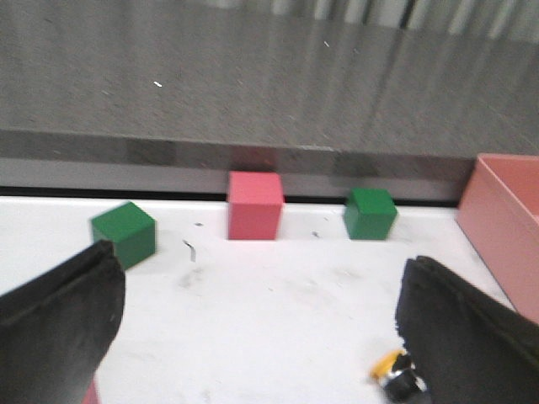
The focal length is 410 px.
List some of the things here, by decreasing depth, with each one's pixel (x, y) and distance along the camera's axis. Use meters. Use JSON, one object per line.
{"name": "green block", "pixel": [370, 214], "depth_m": 0.493}
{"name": "pink box", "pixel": [498, 210], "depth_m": 0.487}
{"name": "red block", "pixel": [255, 200], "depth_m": 0.462}
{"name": "green block", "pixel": [131, 231], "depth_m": 0.414}
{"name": "yellow and black object", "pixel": [394, 372], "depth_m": 0.351}

